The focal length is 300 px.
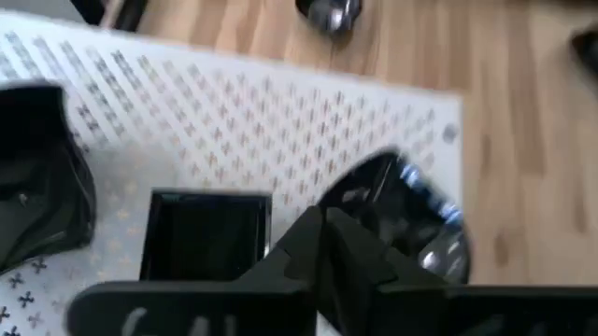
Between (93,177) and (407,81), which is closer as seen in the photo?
(93,177)

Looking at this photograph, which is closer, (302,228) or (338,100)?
(302,228)

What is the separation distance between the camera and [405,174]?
16.2 centimetres

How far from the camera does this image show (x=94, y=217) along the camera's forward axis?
0.160 metres

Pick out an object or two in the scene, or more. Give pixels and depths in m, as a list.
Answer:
- rounded glossy black dish (410,215): 0.155 m
- wavy-edged dish (37,195): 0.144 m
- square dish (206,232): 0.159 m

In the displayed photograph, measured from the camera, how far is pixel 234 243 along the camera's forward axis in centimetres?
15.8

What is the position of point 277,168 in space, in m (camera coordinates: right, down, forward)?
(-0.014, -0.001, 0.182)

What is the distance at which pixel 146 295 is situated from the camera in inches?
1.34

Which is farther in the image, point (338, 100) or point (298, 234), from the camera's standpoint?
point (338, 100)

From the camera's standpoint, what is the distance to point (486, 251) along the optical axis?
0.341 meters

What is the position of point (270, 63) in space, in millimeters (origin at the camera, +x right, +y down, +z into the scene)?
(-21, -72, 203)

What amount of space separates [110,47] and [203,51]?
0.058m

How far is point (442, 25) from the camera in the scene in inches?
16.89

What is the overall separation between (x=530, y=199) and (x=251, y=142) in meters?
0.364

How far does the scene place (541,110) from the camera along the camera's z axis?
407 mm

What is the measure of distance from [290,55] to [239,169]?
0.253 metres

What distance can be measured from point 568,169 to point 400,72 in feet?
0.817

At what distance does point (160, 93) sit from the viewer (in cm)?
18.7
